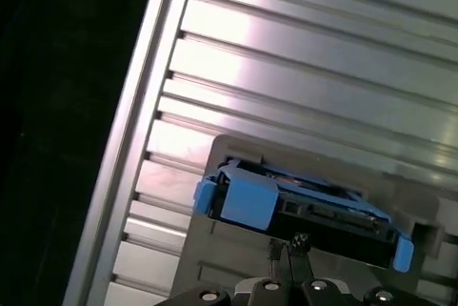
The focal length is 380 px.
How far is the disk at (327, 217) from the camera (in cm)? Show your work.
True size ≈ 11.3 cm
Edges: (201, 180), (414, 243)
Size in pixels = sqrt((414 - 201)^2 + (243 - 180)^2) = 222 px
Distance from the camera = focal length * true size / size in pixels = 380 * 11.3 / 222 = 19.3 cm
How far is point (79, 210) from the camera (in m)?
1.161
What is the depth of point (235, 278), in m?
0.335
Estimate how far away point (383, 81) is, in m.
0.355
